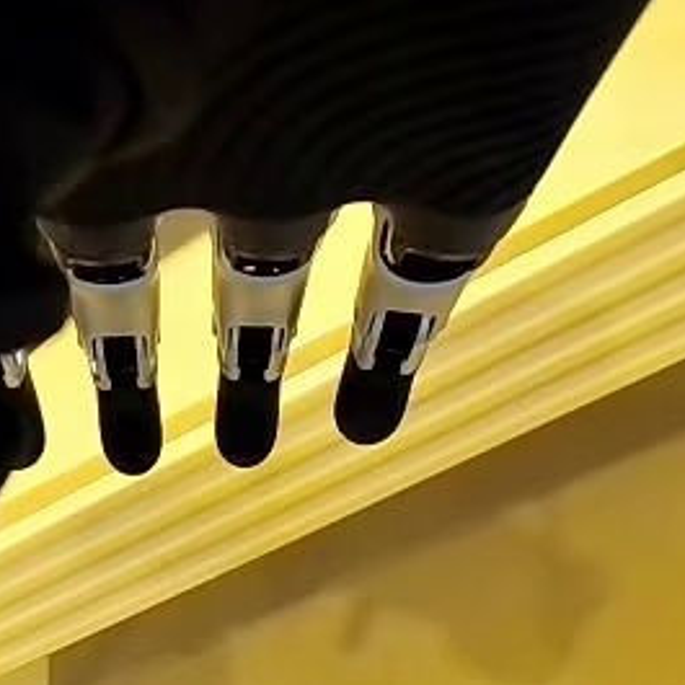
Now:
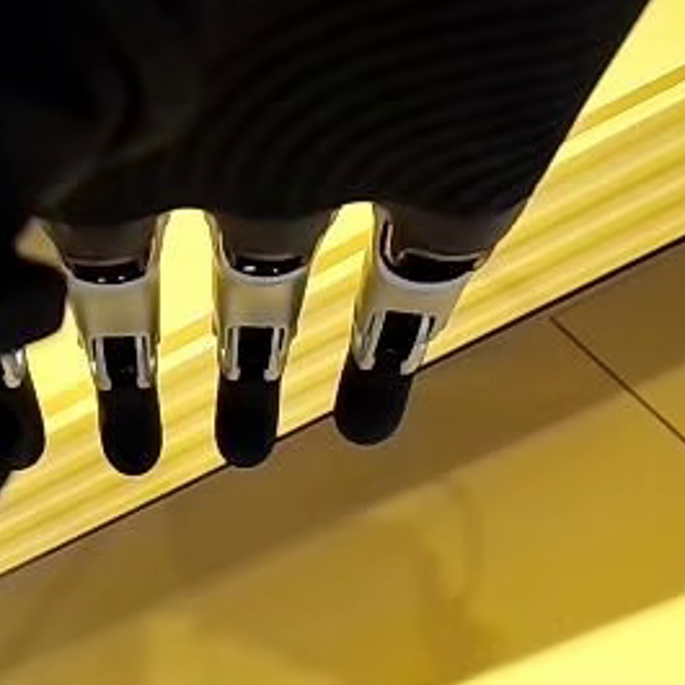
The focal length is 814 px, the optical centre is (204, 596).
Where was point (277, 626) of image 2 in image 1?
[376, 652]
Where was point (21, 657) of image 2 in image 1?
[96, 677]
